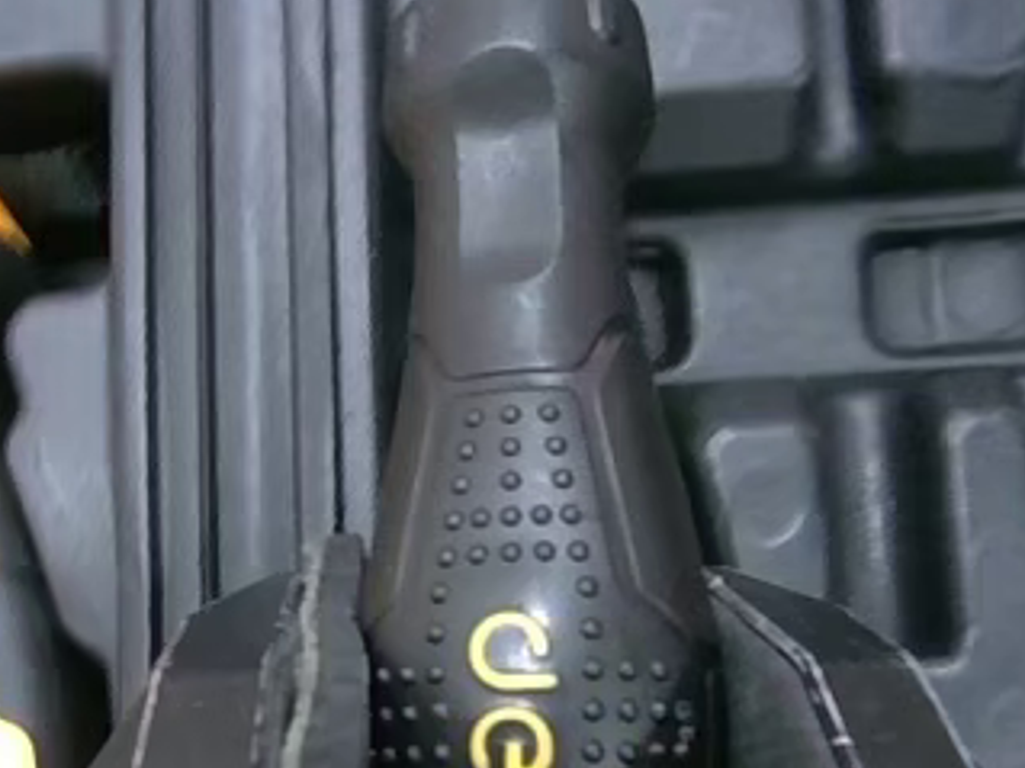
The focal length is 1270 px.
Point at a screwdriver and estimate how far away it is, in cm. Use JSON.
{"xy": [544, 666], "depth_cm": 7.8}
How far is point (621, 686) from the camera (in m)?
0.078
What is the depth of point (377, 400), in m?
0.114
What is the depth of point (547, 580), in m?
0.079
